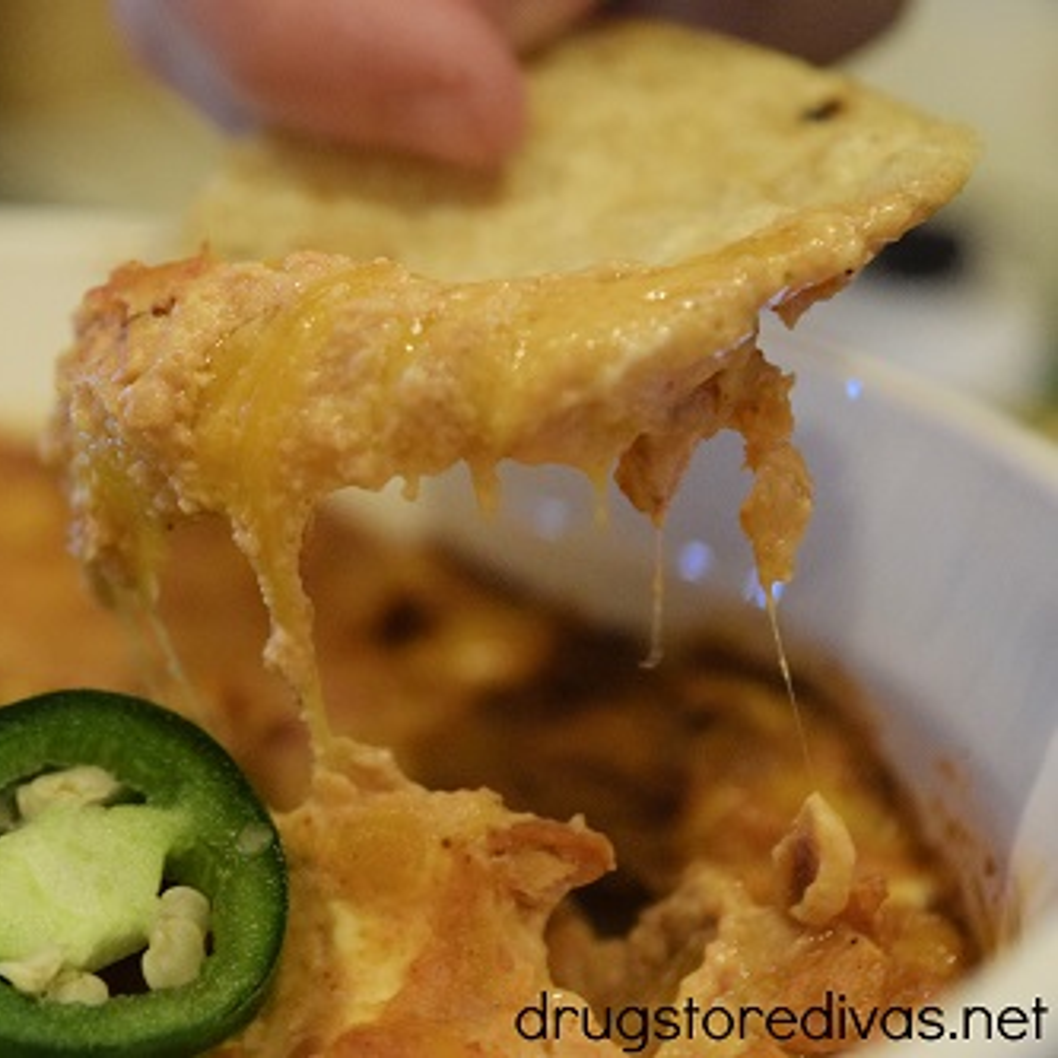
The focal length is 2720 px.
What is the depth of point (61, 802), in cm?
16.9
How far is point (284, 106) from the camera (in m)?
0.21
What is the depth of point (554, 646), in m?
0.23
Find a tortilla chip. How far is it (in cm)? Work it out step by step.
Pixel: (614, 166)
Opposite edges: (189, 217), (970, 135)
Apparent span = √((970 − 189)² + (217 − 135)²) = 785 px
True span ≈ 5.8 cm
Distance = focal length × true span / apparent span = 2720 × 5.8 / 785 = 20.1 cm
